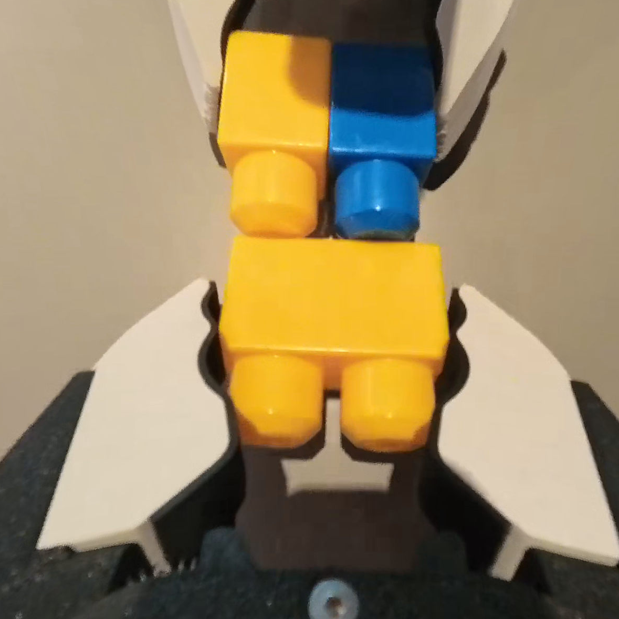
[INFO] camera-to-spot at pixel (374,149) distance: 12.1 centimeters
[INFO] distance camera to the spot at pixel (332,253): 12.1 centimeters
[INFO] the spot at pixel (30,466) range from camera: 7.2 centimeters
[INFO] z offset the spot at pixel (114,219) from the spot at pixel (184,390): 8.2 centimeters
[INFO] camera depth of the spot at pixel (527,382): 8.5 centimeters
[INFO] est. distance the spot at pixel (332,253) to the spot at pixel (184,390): 5.8 centimeters
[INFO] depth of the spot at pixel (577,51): 17.3 centimeters
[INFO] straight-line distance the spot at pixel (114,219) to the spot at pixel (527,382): 15.3 centimeters
